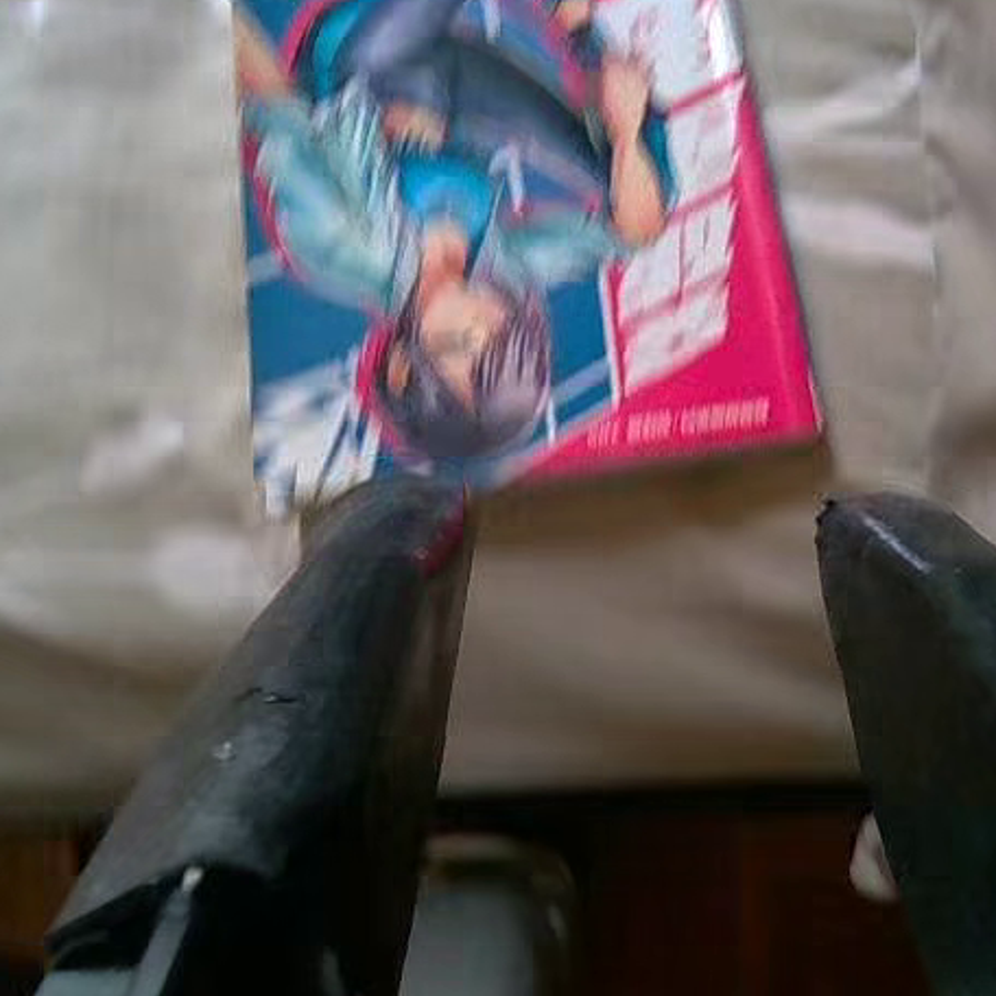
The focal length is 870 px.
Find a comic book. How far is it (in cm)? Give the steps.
Pixel: (523, 271)
Endpoints: (247, 242), (767, 174)
Size in the image = sqrt((767 - 247)^2 + (242 - 174)^2) = 524 px
Real size ≈ 14.3 cm
Depth = focal length * real size / size in the image = 870 * 14.3 / 524 = 23.7 cm
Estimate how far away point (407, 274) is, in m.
0.235
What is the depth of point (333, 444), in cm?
22.5
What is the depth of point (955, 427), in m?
0.207
